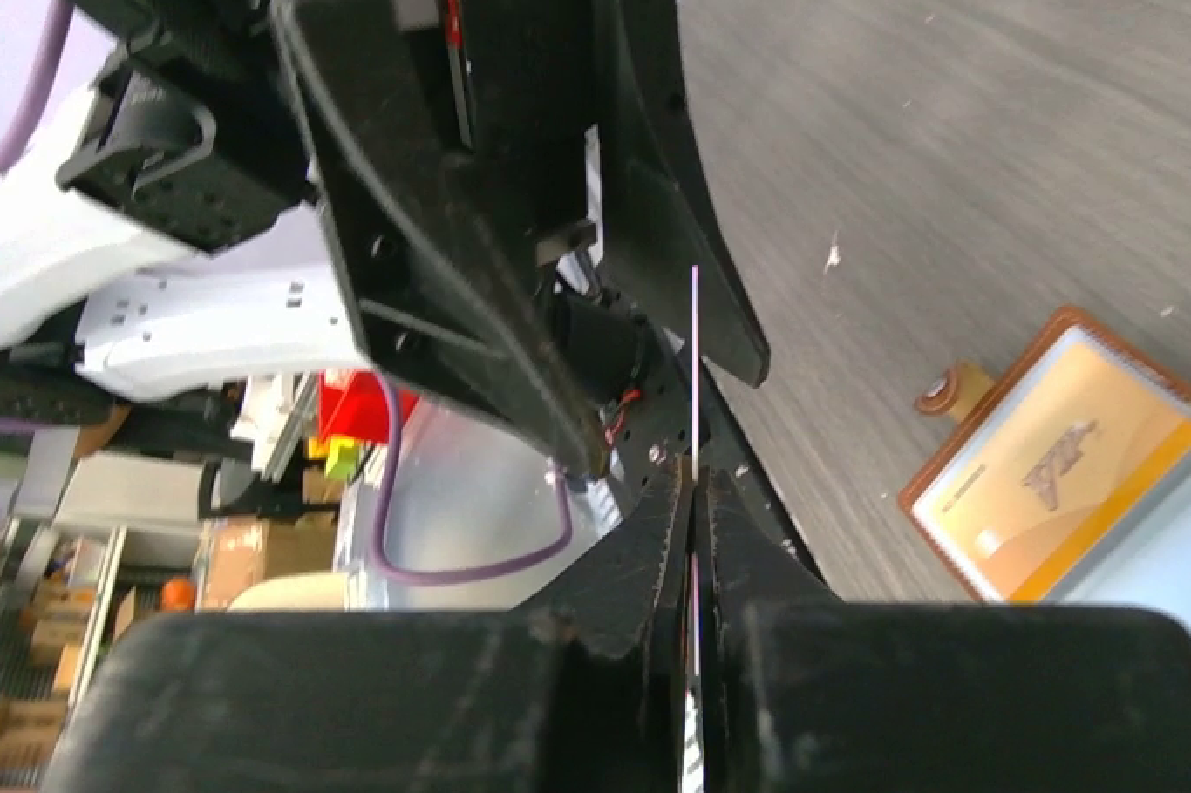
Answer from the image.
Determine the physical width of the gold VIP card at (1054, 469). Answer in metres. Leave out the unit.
0.055

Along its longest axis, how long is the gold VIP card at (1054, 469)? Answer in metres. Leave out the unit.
0.091

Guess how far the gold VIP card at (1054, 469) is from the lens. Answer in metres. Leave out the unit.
0.263

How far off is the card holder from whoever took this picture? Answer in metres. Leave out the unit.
0.249

